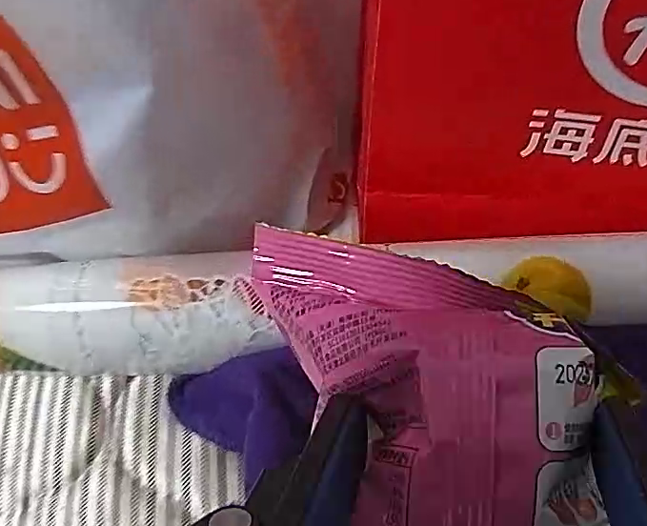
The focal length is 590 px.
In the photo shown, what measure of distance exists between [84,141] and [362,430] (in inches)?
5.37

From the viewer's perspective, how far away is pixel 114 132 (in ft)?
0.595

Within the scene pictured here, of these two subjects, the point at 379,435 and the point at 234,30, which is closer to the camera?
the point at 379,435

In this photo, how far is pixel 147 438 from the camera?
0.242m

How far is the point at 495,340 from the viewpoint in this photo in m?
0.105

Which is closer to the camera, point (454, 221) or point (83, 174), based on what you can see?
point (83, 174)

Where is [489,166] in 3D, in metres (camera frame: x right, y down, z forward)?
(0.069, -0.041, 0.237)

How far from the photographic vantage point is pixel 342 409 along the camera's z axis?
0.105 meters

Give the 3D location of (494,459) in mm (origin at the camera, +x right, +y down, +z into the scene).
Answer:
(30, 36, 99)

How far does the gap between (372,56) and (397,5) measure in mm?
24

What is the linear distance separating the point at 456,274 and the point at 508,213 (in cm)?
15.2

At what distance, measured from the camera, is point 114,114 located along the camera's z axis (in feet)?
0.579

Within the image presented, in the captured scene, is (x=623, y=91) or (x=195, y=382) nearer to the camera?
(x=623, y=91)

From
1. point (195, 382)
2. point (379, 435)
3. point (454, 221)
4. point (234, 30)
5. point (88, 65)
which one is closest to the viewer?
point (379, 435)

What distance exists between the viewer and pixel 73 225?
20.9 centimetres

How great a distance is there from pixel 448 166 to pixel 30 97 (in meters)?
0.166

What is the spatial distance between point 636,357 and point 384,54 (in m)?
0.168

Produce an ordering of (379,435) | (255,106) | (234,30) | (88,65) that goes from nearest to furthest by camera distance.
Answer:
(379,435), (88,65), (234,30), (255,106)

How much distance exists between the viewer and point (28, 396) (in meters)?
0.252

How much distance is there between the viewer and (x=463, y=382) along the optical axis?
0.103 m

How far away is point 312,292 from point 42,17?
0.113 m

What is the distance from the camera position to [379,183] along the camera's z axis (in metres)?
0.249

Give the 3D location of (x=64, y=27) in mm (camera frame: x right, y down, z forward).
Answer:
(-79, -65, 149)
